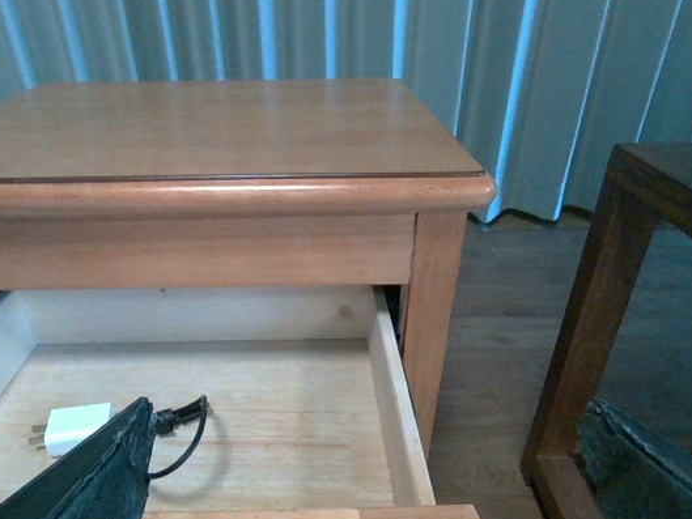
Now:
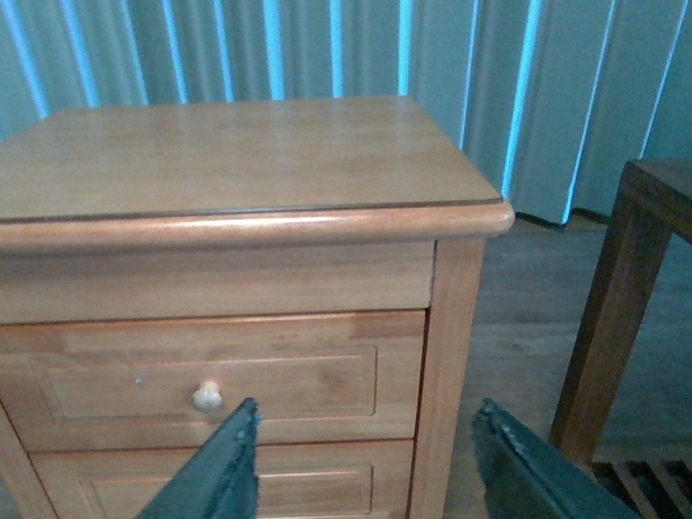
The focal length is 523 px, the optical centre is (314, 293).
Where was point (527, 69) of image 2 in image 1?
[522, 64]
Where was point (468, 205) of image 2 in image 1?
[450, 178]
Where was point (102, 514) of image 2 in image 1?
hidden
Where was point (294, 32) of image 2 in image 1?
[289, 18]
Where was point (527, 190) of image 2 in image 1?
[519, 186]
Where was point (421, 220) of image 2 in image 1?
[401, 191]
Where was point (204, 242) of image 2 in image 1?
[179, 208]
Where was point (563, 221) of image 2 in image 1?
[554, 218]
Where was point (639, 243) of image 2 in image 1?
[624, 230]
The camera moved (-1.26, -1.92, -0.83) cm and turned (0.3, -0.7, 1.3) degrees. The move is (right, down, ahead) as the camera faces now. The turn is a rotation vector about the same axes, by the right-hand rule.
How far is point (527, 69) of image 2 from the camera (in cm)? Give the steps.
Same point in image 1: (522, 64)
Lens distortion: small
With the camera's turn undone = (522, 64) rotated by (-0.3, 0.7, -1.3) degrees = (524, 61)
Disparity in y = 61 - 69 = -8 px, too small to triangulate
Estimated depth ~ 132.1 cm
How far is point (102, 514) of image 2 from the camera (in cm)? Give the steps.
Same point in image 1: hidden, so can't triangulate
Estimated depth ~ 55.8 cm
